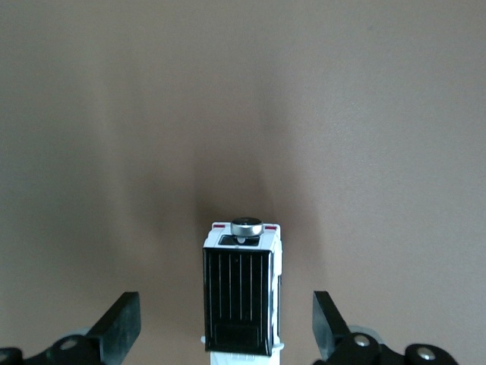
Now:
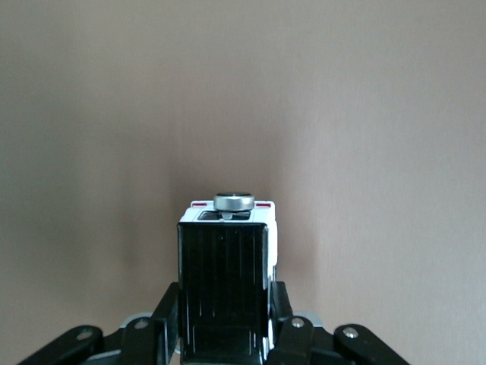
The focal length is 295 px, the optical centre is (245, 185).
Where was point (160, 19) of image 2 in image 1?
[155, 62]
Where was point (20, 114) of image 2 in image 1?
[57, 153]
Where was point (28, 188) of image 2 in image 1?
[71, 210]
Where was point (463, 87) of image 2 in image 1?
[410, 88]
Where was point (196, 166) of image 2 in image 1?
[199, 178]
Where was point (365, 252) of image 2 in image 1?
[343, 232]
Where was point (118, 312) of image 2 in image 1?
[153, 300]
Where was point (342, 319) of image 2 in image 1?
[331, 288]
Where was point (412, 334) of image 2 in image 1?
[389, 295]
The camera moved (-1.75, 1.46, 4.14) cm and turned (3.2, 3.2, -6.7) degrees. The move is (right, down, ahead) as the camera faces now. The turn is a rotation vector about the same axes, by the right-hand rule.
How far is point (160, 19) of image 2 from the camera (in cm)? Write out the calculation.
Match in image 1: (155, 62)
Lens distortion: small
With the camera's turn undone = (155, 62) rotated by (-3.2, -3.2, 6.7) degrees = (153, 68)
Shift in y = 68 - 19 = 49 px
Pixels from centre = 68 - 185 = -117 px
Depth = (focal length * move down - pixels from centre * move ahead) / shift = (295 * 1.46 - (-117) * 4.14) / 49 = (430.7 - (-484.38)) / 49 = 915.08 / 49 = 18.7 cm
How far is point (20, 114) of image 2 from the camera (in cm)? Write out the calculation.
Match in image 1: (57, 153)
Lens distortion: small
With the camera's turn undone = (57, 153) rotated by (-3.2, -3.2, 6.7) degrees = (39, 145)
Shift in y = 145 - 114 = 31 px
Pixels from centre = 145 - 185 = -40 px
Depth = (focal length * move down - pixels from centre * move ahead) / shift = (295 * 1.46 - (-40) * 4.14) / 31 = (430.7 - (-165.6)) / 31 = 596.3 / 31 = 19.2 cm
